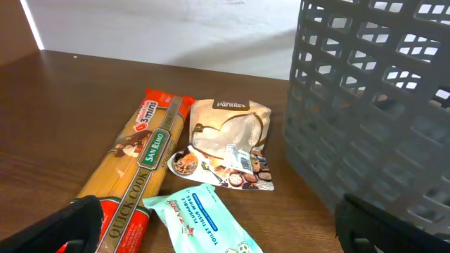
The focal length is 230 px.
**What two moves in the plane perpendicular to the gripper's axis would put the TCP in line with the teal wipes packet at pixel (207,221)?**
1.6 cm left, 11.5 cm down.

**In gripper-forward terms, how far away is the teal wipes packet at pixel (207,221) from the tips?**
9.4 cm.

